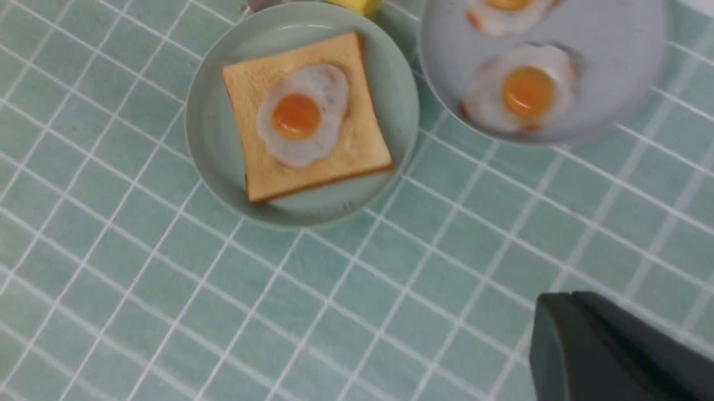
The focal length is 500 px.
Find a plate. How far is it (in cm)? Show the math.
Position in the image: (291, 25)
Edges: (186, 115), (418, 115)
Span in the image = 418 - 186 = 232 px
Real span ~ 18.9 cm
Depth = focal length * real span / span in the image = 500 * 18.9 / 232 = 40.7 cm
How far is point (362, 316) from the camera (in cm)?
40.1
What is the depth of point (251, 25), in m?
0.42
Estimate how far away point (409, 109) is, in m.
0.40
